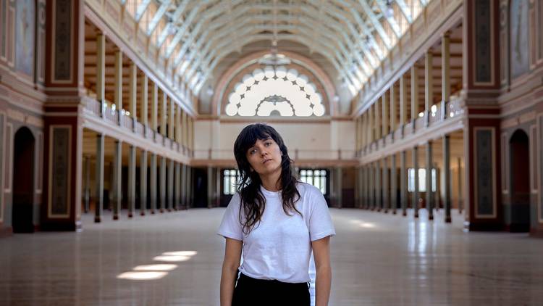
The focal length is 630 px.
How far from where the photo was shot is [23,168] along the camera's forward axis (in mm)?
20797

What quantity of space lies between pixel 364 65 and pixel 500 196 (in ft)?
92.4

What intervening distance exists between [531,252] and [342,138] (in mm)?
44491

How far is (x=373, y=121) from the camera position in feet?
168

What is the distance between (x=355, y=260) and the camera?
11.7 meters

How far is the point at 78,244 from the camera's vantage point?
15727 millimetres

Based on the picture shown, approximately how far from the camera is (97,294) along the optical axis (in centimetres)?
762

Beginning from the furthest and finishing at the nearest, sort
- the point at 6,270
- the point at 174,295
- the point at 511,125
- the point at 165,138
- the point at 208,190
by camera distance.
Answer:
the point at 208,190
the point at 165,138
the point at 511,125
the point at 6,270
the point at 174,295

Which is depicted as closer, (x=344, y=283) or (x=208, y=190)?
(x=344, y=283)

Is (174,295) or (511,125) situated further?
(511,125)

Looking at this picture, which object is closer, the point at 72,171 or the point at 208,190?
the point at 72,171

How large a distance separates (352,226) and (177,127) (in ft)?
88.2

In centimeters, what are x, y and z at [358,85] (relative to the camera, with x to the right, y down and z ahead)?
(743, -571, 5375)

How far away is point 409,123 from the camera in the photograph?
35.8 metres

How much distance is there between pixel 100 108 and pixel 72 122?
4485 millimetres

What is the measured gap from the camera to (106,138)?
30.3m

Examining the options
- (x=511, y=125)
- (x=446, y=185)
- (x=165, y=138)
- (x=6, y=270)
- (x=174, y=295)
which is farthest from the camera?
(x=165, y=138)

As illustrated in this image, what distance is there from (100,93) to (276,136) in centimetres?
2457

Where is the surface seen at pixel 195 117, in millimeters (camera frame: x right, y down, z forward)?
(-6912, -3177, 57094)

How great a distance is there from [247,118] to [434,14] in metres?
30.9

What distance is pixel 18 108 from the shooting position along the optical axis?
1959 cm

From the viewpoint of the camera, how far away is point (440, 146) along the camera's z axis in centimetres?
3806

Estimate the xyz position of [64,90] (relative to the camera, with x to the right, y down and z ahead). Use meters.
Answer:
(-7.16, -2.16, 21.78)
